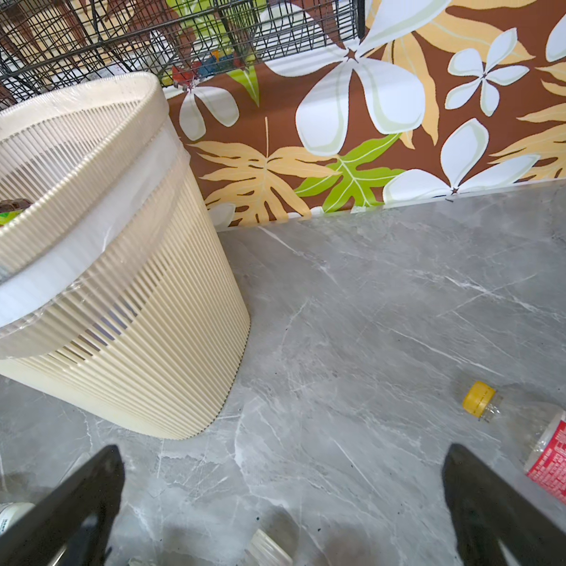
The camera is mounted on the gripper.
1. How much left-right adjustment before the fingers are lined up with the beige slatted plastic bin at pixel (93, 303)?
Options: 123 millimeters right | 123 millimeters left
123 millimeters left
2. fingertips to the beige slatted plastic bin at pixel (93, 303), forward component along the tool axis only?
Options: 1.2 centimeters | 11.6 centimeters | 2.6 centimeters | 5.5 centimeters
11.6 centimeters
